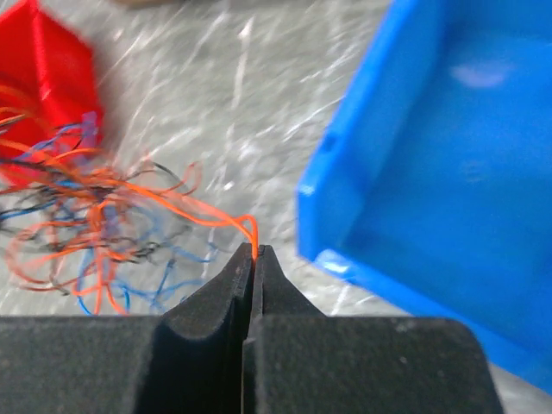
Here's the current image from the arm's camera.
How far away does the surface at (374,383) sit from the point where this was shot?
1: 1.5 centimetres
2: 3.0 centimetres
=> 2
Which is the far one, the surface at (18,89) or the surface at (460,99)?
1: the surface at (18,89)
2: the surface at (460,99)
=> 1
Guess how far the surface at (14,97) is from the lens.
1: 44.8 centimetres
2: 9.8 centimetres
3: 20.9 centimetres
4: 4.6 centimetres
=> 1
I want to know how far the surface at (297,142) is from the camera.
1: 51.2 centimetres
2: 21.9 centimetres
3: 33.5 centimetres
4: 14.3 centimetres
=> 3
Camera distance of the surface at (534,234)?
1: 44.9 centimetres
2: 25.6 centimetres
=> 2
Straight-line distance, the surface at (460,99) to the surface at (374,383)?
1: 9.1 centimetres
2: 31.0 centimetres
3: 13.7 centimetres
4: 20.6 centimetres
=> 2
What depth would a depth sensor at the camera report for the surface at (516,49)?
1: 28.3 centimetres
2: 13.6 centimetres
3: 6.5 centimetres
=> 1
